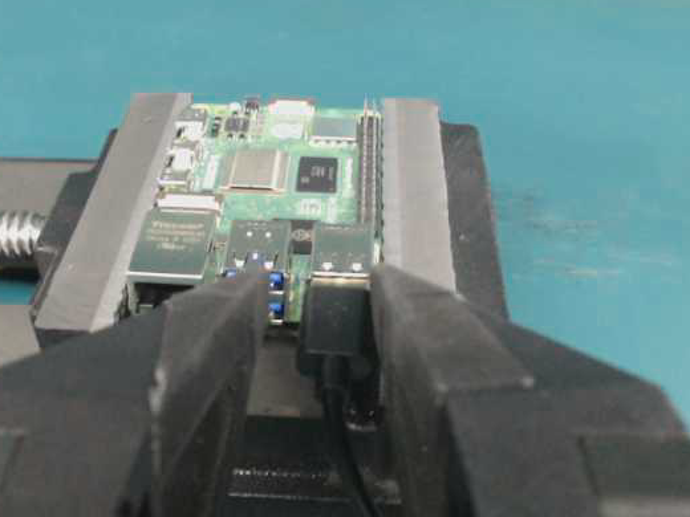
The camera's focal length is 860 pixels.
farther from camera (point x=398, y=153 vs the USB at x=337, y=313) = point x=398, y=153
closer to viewer point x=475, y=424 vs the PCB at x=276, y=174 = point x=475, y=424
point x=73, y=287 distance from viewpoint = 0.17 m
